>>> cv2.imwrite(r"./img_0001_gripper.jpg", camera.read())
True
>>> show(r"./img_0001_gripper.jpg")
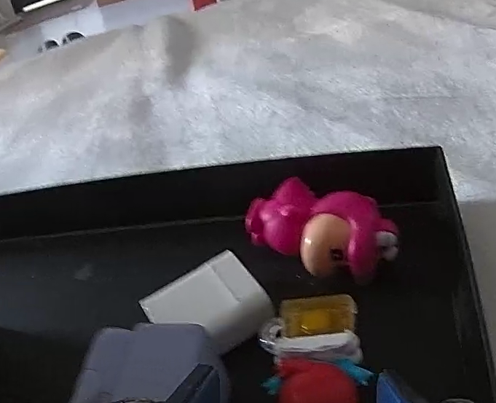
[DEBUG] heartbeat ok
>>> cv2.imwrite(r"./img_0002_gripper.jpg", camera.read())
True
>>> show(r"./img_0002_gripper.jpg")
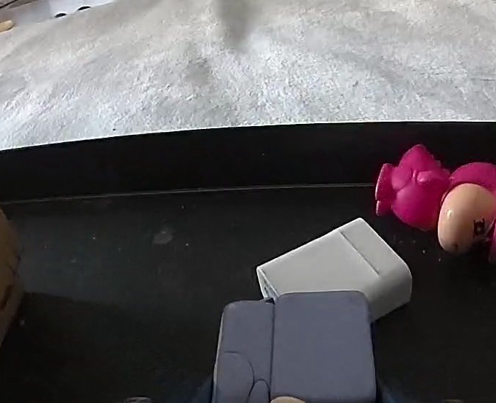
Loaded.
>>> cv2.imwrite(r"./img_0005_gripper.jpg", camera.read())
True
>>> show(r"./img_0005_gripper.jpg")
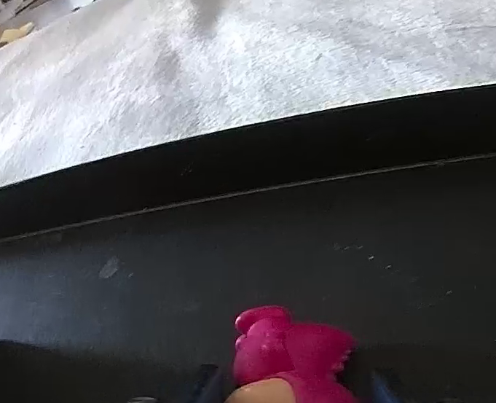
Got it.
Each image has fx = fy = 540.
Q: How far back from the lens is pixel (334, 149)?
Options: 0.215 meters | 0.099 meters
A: 0.215 meters
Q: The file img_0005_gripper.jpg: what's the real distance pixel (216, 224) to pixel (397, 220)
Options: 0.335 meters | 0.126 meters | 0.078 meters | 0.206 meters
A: 0.078 meters
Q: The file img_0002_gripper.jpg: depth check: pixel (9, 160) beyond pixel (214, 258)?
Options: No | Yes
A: Yes
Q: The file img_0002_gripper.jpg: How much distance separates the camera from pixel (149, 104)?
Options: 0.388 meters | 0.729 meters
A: 0.388 meters
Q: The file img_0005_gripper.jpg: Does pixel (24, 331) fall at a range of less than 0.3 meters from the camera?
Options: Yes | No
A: Yes
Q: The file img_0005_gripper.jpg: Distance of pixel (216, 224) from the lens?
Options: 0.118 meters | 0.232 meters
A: 0.232 meters
